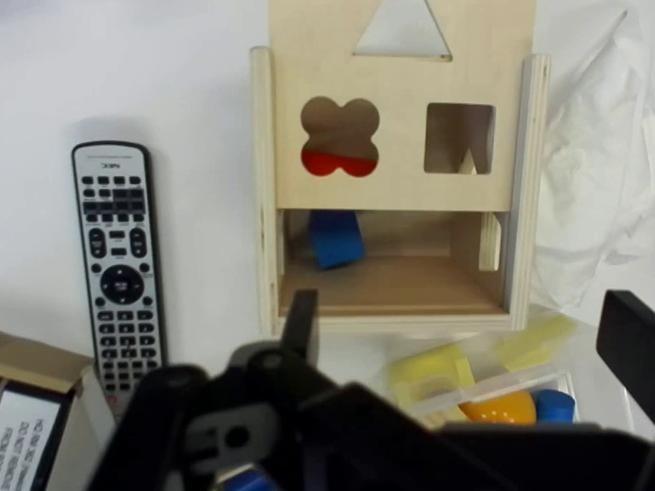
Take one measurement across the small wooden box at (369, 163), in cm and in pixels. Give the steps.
Actual size: about 13.2 cm
Edge pixels: (255, 163), (538, 163)
Apparent size = 538 - 255 = 283 px
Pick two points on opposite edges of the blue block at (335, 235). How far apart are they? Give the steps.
Actual size: about 3.1 cm
Edge pixels: (310, 242), (359, 230)
Apparent size = sqrt((359 - 310)^2 + (242 - 230)^2) = 50 px
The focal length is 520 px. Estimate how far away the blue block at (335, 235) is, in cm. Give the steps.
Depth = focal length * actual size / apparent size = 520 * 3.1 / 50 = 32.2 cm
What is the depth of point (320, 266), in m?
0.317
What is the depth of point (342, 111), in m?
0.262
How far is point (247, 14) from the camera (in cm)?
35.9
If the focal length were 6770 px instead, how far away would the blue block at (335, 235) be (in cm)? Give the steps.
Depth = focal length * actual size / apparent size = 6770 * 3.1 / 50 = 419.7 cm
